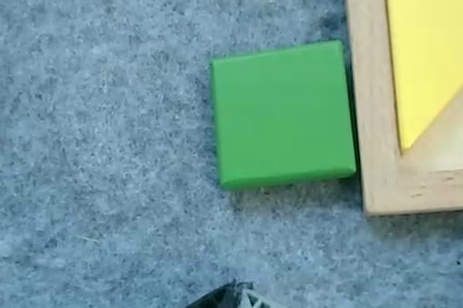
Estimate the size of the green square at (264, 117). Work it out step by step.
Physical size ≈ 3.3 cm
Opposite edges: (215, 123), (348, 108)
Apparent size = √((348 - 215)² + (123 - 108)²) = 134 px
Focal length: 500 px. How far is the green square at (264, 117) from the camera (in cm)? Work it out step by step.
Distance from the camera = focal length × physical size / apparent size = 500 × 3.3 / 134 = 12.3 cm
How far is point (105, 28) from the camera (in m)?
0.142
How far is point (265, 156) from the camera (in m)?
0.123
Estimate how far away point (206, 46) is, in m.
0.138
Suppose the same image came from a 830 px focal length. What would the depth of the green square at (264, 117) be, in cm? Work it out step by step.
Distance from the camera = focal length × physical size / apparent size = 830 × 3.3 / 134 = 20.4 cm
